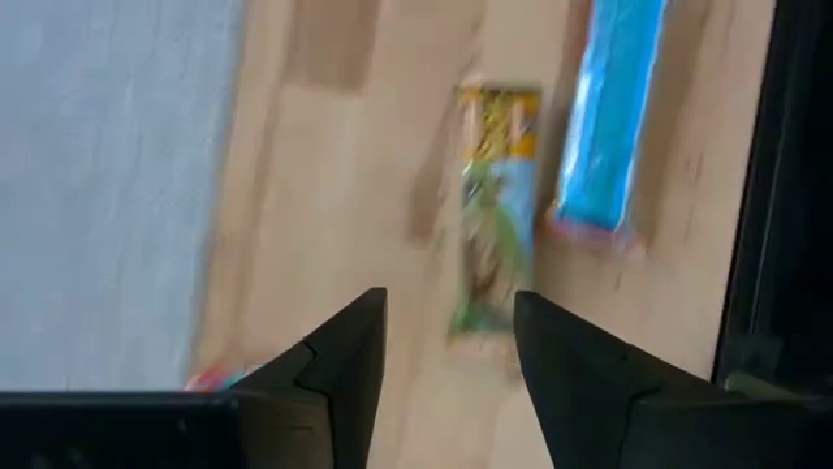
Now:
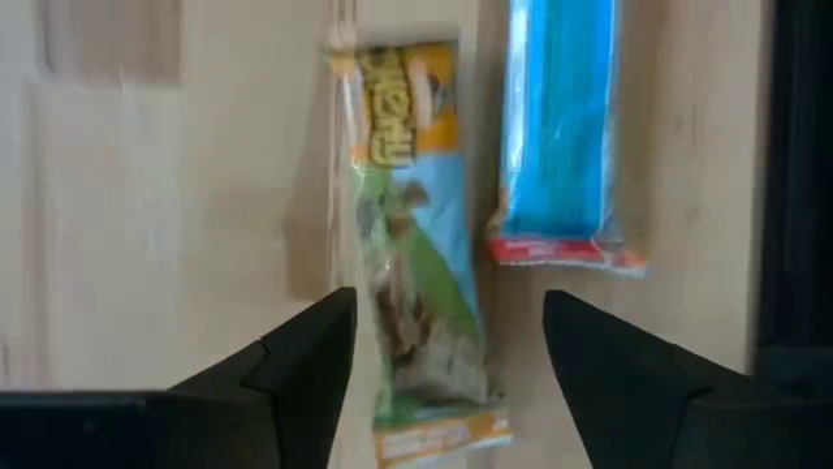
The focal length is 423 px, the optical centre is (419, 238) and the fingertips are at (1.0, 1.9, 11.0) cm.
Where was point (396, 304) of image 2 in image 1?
[478, 251]
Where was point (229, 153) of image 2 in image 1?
[386, 144]
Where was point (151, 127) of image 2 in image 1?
[340, 121]
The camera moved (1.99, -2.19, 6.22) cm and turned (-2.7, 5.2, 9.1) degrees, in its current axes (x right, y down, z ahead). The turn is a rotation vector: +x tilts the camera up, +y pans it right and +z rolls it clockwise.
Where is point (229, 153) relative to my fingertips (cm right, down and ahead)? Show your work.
Match in image 1: (386, 144)
Lens distortion: small
Corrected for the turn = (386, 144) rotated by (2.7, -5.2, -9.1) degrees = (330, 131)
Shift in x = 330 - 229 = 101 px
Pixels from centre = 330 - 419 = -89 px
Depth = (focal length * move right - pixels from centre * move ahead) / shift = (423 * 1.99 - (-89) * 6.22) / 101 = (841.77 - (-553.58)) / 101 = 1395.35 / 101 = 13.8 cm
Right of the camera = (x - centre x) * depth / focal length = (229 - 419) * 13.8 / 423 = -6.2 cm
Down from the camera = (y - centre y) * depth / focal length = (153 - 238) * 13.8 / 423 = -2.8 cm
From the fingertips = (right, down, depth) - fingertips = (-6.2, -2.8, 13.8) - (1.0, 1.9, 11.0) = (-7.2, -4.7, 2.8) cm
Between the fingers? no
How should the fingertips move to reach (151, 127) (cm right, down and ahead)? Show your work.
Match in image 1: (340, 121)
Lens distortion: small
Corrected for the turn = (340, 121) rotated by (2.7, -5.2, -9.1) degrees = (278, 114)
Shift in x = 278 - 151 = 127 px
Pixels from centre = 278 - 419 = -141 px
Depth = (focal length * move right - pixels from centre * move ahead) / shift = (423 * 1.99 - (-141) * 6.22) / 127 = (841.77 - (-877.02)) / 127 = 1718.79 / 127 = 13.5 cm
Right of the camera: about -8.7 cm
Down from the camera: about -3.6 cm
From the fingertips = (right, down, depth) - fingertips = (-8.7, -3.6, 13.5) - (1.0, 1.9, 11.0) = (-9.7, -5.5, 2.5) cm
Between the fingers? no
